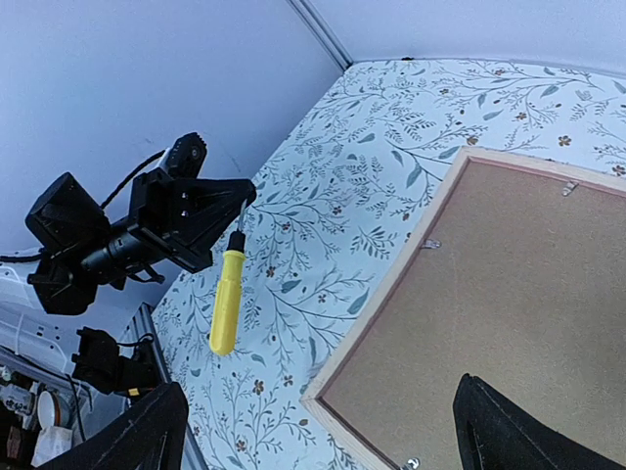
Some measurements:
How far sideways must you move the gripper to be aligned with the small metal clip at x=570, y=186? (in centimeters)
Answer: Right by 24 centimeters.
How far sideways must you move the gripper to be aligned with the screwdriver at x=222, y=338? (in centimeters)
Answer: Left by 7 centimeters.
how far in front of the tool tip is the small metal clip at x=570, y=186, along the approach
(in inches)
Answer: Approx. 7 inches.
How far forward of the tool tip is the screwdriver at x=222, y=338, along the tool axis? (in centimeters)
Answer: Approx. 11 centimeters.
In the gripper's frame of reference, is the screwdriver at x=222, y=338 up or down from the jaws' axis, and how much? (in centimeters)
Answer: Down by 8 centimeters.
